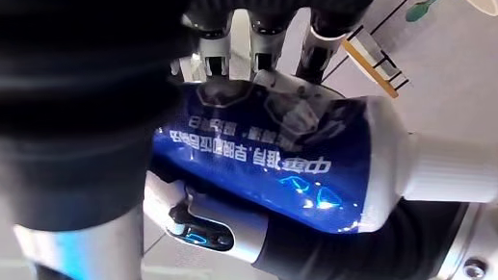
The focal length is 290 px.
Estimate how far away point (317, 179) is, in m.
0.108
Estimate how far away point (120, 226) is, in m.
0.061
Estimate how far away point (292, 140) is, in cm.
11.2
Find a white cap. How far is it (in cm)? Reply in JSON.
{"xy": [452, 170], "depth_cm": 10.7}
